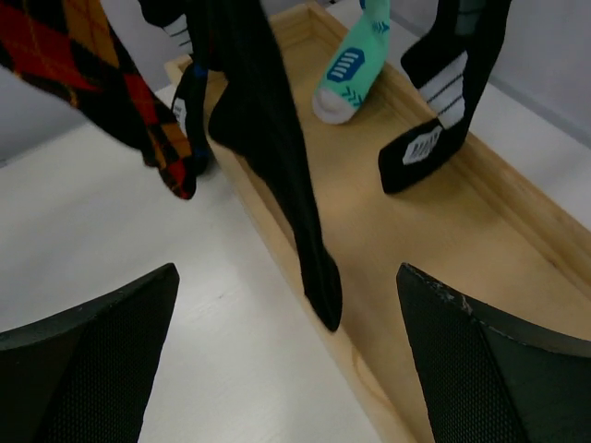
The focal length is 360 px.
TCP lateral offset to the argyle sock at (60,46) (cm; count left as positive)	11.6
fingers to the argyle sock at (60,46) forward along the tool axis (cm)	10.7
